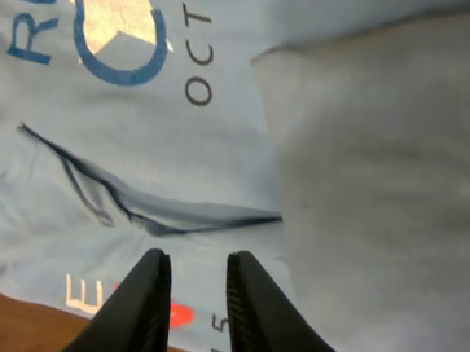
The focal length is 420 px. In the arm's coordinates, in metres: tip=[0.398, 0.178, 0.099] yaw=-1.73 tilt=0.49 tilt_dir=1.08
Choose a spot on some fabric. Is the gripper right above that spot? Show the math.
Fabric: pixel (440, 115)
Going straight down, the gripper lands at: (300, 147)
Gap right in the picture ≈ 0.048 m
Gap up in the picture ≈ 0.020 m
Picture right, in the arm's axes = (cos(yaw), sin(yaw)) = (cos(-1.73), sin(-1.73)) = (-0.159, -0.987)
Picture up, in the arm's axes = (-sin(yaw), cos(yaw)) = (0.987, -0.159)
Move = gap right × picture right + gap up × picture up = 0.048 × (-0.159, -0.987) + 0.020 × (0.987, -0.159) = (0.012, -0.051) m
Target = tip + move = (0.398, 0.178) + (0.012, -0.051) = (0.410, 0.127) m
Length of the move = √(0.012² + (-0.051)²) = 0.052 m
Lined up (within 0.02 m)? 0.052 ≥ 0.02, so no
